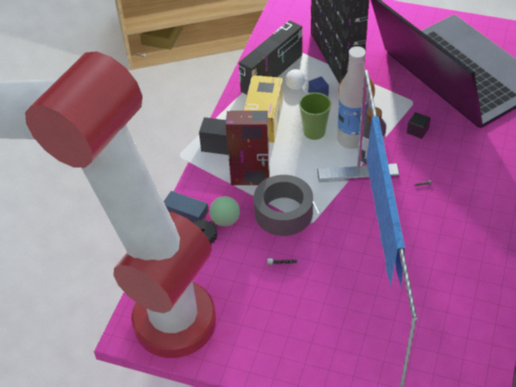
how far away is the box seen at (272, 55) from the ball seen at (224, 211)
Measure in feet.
1.4 ft

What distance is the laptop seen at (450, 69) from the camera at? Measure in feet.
5.7 ft

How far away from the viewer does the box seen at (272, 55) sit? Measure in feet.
6.2 ft

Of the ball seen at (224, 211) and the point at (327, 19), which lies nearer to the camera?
the ball seen at (224, 211)

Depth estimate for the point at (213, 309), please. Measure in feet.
5.0 ft

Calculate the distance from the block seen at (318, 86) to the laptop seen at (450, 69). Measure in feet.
0.9 ft

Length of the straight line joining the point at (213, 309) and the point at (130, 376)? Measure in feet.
2.4 ft

